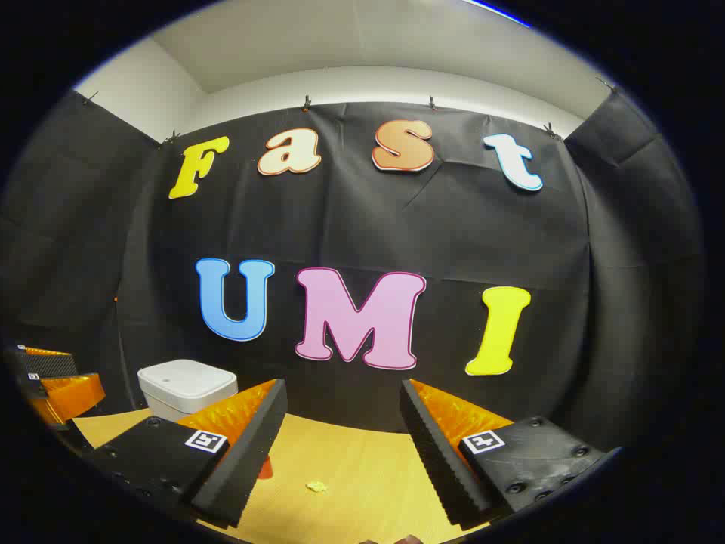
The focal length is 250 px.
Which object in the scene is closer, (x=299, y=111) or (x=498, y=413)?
(x=498, y=413)

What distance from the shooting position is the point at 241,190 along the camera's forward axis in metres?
0.665

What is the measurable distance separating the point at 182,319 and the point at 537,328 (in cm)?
116.8

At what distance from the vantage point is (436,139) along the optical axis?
62.0 cm

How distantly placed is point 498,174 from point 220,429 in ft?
2.679

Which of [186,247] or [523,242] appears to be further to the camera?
[186,247]

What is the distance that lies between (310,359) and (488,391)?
536 millimetres

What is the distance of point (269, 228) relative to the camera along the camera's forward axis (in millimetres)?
655

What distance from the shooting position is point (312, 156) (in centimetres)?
65.2

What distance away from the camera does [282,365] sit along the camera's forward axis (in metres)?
0.643

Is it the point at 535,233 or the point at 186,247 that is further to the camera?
the point at 186,247

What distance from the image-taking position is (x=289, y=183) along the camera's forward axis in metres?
0.653

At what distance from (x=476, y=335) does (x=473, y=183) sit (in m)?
0.472

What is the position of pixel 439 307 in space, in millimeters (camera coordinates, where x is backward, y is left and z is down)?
(-584, -195, 99)

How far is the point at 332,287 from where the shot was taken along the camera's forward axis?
613 mm

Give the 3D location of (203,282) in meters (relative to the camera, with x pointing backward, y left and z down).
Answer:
(-0.672, 0.521, 0.038)

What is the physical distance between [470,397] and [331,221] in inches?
27.45

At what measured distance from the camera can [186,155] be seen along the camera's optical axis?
2.216 ft

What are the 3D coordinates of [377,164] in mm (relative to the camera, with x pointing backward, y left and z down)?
(-631, -51, -350)

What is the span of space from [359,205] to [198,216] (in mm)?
555

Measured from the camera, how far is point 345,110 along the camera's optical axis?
652 millimetres
